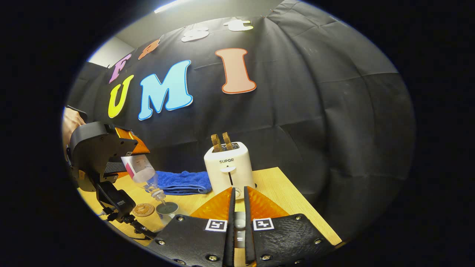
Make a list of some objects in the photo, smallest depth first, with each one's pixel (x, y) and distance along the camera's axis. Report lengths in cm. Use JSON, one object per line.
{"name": "white toaster", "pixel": [225, 169], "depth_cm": 27.9}
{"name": "blue towel", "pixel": [185, 183], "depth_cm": 38.2}
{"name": "colorful letter cutout", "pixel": [174, 83], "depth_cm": 46.7}
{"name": "colorful letter cutout", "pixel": [238, 81], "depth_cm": 49.5}

